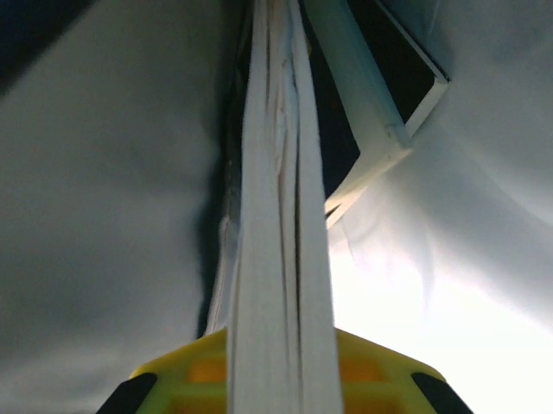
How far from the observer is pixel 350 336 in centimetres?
7.8

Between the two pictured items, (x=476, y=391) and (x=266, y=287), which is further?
(x=476, y=391)

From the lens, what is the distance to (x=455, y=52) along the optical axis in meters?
0.15

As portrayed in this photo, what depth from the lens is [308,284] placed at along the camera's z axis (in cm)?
6.5

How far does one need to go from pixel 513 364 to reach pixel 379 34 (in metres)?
0.19

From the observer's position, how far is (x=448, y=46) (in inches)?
5.94

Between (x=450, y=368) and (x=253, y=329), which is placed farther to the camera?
(x=450, y=368)

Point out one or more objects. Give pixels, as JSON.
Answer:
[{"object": "book", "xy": [281, 215]}]

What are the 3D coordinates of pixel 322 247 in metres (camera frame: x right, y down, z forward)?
(0.009, 0.007, 0.068)

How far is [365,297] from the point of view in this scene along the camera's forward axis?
273mm

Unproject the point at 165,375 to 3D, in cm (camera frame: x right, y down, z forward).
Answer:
(-2.1, 3.1, 6.3)

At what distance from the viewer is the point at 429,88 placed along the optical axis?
0.505 feet

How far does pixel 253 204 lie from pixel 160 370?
0.121 ft

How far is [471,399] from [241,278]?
8.16 inches

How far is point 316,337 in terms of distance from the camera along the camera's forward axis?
0.06 m

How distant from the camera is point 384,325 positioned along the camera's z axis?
10.13 inches

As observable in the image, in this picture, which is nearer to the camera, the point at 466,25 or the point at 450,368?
the point at 466,25
